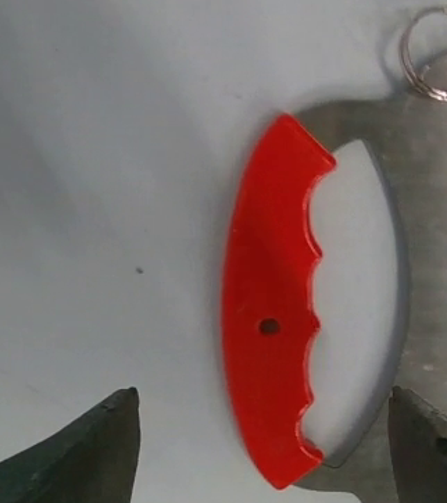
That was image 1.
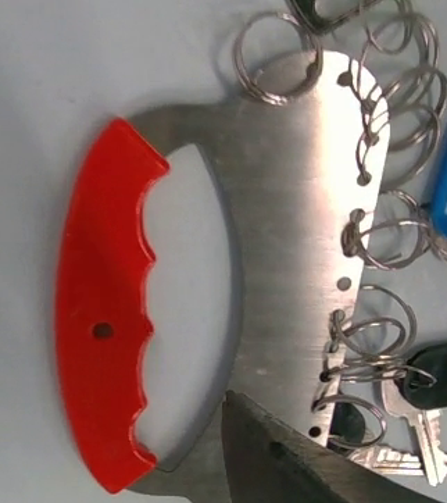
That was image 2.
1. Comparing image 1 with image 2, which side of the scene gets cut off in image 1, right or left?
right
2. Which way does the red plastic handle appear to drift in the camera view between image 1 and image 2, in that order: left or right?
left
